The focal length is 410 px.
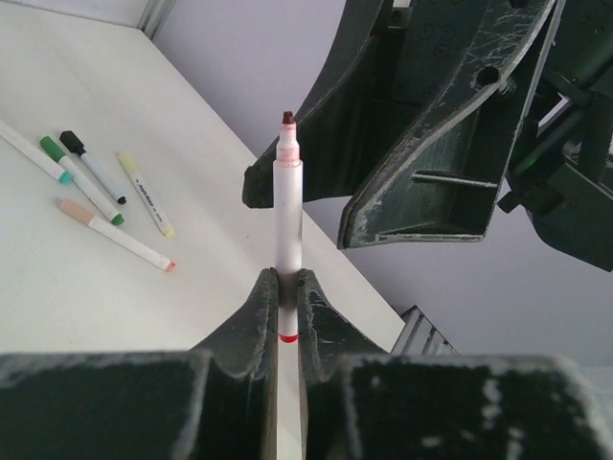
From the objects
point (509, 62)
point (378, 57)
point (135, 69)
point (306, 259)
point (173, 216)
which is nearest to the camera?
point (509, 62)

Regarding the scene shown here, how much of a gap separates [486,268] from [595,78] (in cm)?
46.9

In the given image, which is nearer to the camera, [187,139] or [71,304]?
[71,304]

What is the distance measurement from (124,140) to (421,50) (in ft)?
1.420

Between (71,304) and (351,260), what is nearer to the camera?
(71,304)

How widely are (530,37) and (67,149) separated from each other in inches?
17.70

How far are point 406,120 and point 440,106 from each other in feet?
0.144

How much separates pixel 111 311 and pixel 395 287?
49.0cm

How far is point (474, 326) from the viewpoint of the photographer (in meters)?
0.681

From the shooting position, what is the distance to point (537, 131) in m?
0.251

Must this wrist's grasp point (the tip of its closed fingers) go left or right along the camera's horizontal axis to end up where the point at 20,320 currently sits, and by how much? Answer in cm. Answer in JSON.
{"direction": "left", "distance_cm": 20.9}

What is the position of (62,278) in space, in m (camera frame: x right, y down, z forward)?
(-0.208, 0.041, 0.343)

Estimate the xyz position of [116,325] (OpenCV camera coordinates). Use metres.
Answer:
(-0.163, 0.082, 0.347)

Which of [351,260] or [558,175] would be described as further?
[351,260]

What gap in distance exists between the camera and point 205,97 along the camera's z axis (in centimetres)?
77.3

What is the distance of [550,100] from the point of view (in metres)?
0.235

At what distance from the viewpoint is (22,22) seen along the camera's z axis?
0.534m

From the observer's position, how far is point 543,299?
0.628m

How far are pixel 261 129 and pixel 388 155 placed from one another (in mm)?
635

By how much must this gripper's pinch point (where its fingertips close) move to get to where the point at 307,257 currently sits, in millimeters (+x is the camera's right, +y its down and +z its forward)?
(8, 22, 457)

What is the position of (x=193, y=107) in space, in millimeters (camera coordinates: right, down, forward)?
(-187, -203, 679)

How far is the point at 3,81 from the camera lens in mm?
443

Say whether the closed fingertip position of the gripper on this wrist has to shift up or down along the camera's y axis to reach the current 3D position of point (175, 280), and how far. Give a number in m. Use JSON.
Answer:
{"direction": "down", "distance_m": 0.034}

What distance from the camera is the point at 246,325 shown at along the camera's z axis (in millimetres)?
95

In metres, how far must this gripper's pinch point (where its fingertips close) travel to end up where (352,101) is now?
0.088

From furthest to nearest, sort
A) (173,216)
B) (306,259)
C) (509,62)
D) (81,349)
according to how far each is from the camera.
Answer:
(306,259) → (173,216) → (81,349) → (509,62)

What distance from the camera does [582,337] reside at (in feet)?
2.035
